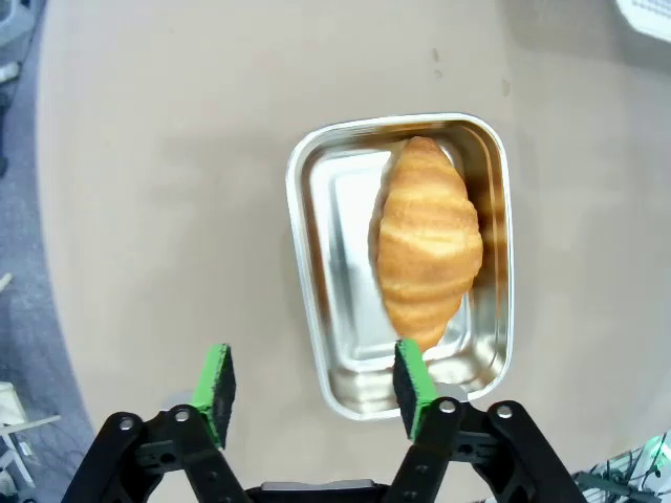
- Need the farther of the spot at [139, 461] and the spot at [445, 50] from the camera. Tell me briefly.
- The spot at [445, 50] is deeper.
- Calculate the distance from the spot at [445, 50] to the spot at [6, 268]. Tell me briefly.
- That's roughly 161.3 centimeters.
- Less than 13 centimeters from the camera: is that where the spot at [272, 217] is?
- no
